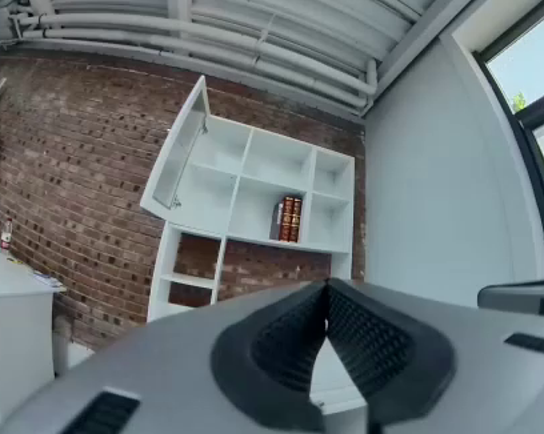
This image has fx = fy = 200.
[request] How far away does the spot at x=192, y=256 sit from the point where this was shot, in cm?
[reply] The camera is 125.5 cm from the spot at x=192, y=256.
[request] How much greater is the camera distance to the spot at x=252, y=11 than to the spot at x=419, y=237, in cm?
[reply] About 19.8 cm further away.
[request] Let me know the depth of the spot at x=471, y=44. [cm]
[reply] 62.1 cm, roughly.
